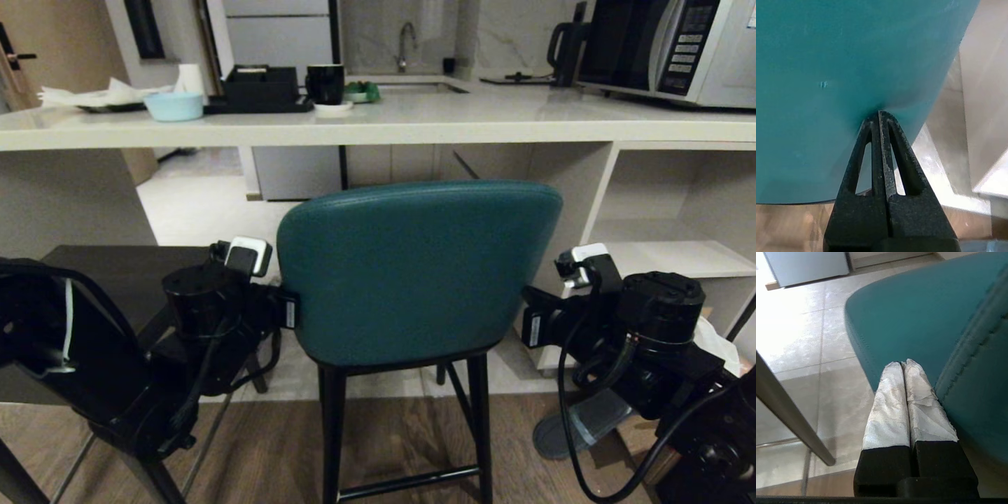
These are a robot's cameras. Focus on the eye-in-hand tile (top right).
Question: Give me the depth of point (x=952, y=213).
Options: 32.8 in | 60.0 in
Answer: 32.8 in

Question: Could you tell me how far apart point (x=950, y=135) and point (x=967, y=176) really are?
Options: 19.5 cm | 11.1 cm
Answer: 19.5 cm

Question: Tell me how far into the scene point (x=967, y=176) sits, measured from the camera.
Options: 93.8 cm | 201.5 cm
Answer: 93.8 cm

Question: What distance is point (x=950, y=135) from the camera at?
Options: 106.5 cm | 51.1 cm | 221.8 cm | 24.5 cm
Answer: 106.5 cm

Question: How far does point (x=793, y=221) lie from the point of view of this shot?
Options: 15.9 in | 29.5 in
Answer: 29.5 in

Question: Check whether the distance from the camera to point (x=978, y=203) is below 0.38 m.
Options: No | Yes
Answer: No

